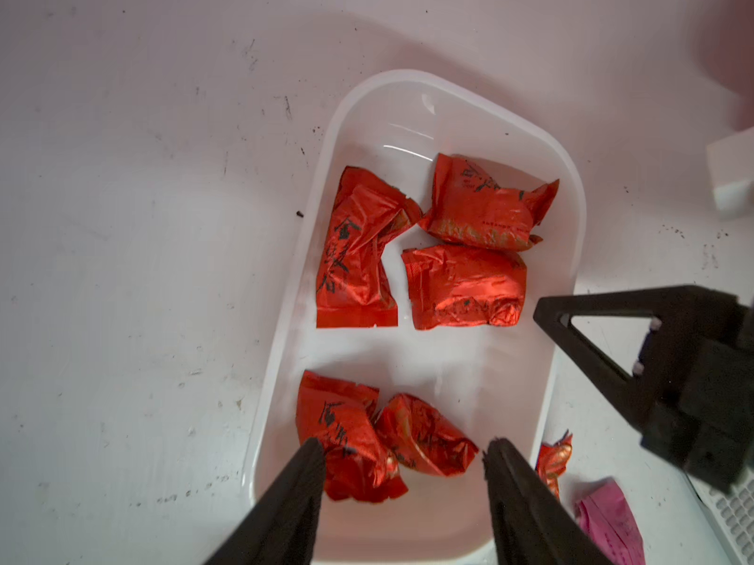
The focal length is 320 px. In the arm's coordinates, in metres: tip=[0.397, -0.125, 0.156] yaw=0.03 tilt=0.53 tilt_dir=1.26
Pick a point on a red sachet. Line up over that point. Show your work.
Red sachet: at (335, 405)
Spot straight below the gripper: (368, 356)
Error right in the image ≈ -0.024 m
Error up in the image ≈ -0.020 m
Image right, in the arm's axes = (cos(yaw), sin(yaw)) = (cos(0.03), sin(0.03)) = (1.000, 0.030)
Image up, in the arm's axes = (-sin(yaw), cos(yaw)) = (-0.030, 1.000)
Move = error right × image right + error up × image up = -0.024 × (1.000, 0.030) + (-0.020) × (-0.030, 1.000) = (-0.023, -0.021) m
New position = tip + move = (0.397, -0.125) + (-0.023, -0.021) = (0.374, -0.146) m
Length of the move = √((-0.023)² + (-0.021)²) = 0.031 m
Lined up to begin with (within 0.02 m)? 0.031 ≥ 0.02, so no
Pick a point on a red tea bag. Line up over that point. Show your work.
Red tea bag: at (426, 442)
Spot straight below the gripper: (368, 356)
Error right in the image ≈ 0.032 m
Error up in the image ≈ -0.042 m
Image right, in the arm's axes = (cos(yaw), sin(yaw)) = (cos(0.03), sin(0.03)) = (1.000, 0.030)
Image up, in the arm's axes = (-sin(yaw), cos(yaw)) = (-0.030, 1.000)
Move = error right × image right + error up × image up = 0.032 × (1.000, 0.030) + (-0.042) × (-0.030, 1.000) = (0.033, -0.041) m
New position = tip + move = (0.397, -0.125) + (0.033, -0.041) = (0.430, -0.166) m
Length of the move = √(0.033² + (-0.041)²) = 0.053 m
Lined up to begin with (within 0.02 m)? 0.053 ≥ 0.02, so no
